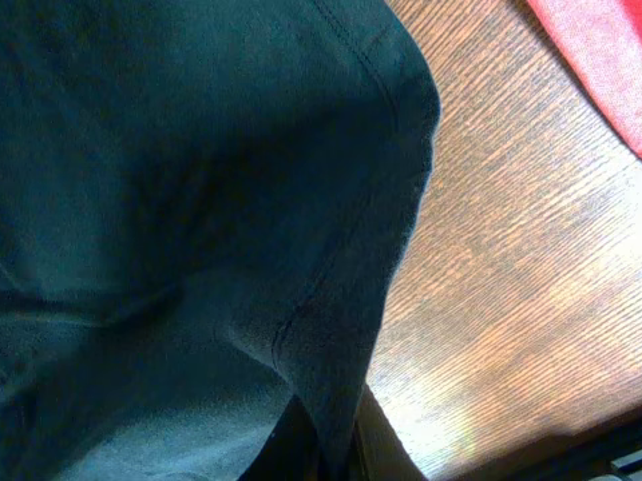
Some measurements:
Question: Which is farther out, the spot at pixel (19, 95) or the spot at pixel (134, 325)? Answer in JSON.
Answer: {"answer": "spot at pixel (134, 325)"}

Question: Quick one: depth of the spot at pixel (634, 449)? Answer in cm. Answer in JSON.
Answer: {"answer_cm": 23.6}

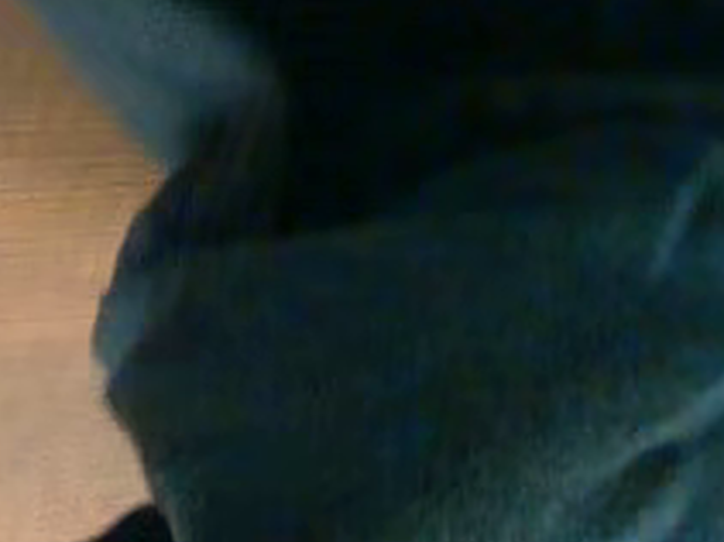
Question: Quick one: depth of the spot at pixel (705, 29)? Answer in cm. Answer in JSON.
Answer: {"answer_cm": 23.9}

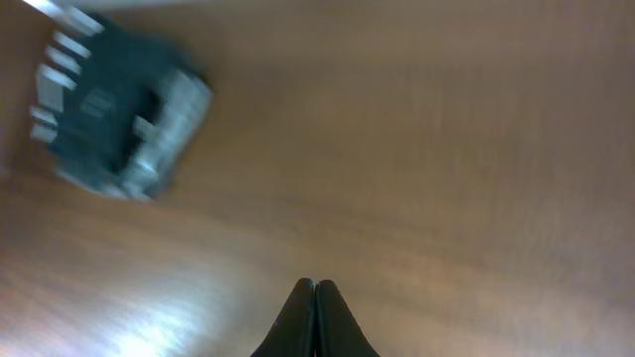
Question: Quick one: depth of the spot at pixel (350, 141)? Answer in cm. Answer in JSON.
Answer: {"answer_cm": 44.0}

